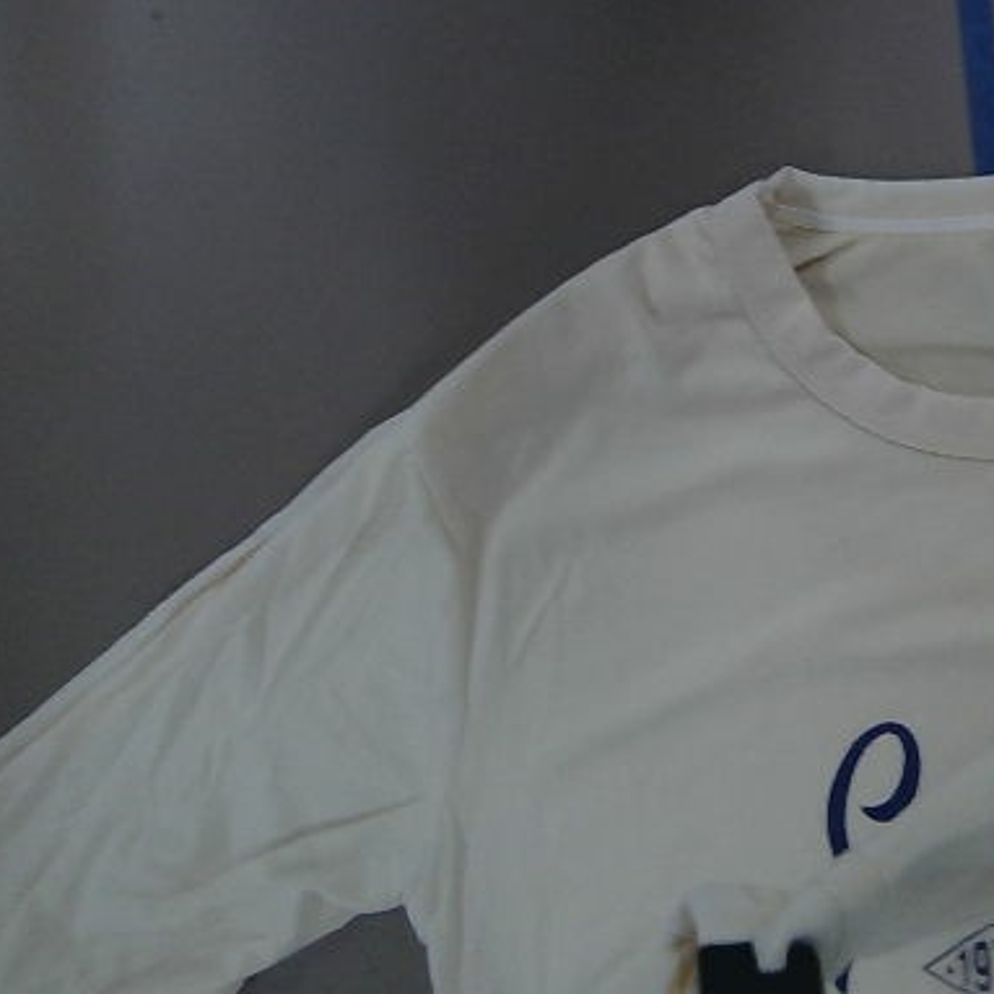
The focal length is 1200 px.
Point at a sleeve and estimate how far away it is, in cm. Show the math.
Position in the image: (227, 792)
Edges: (86, 668), (310, 942)
Span in the image = √((310 - 86)² + (942 - 668)²) = 354 px
Actual span ≈ 12.5 cm
Distance from the camera = focal length × actual span / span in the image = 1200 × 12.5 / 354 = 42.4 cm
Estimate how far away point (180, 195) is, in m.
0.421
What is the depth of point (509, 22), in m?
0.388
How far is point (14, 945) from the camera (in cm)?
43.3
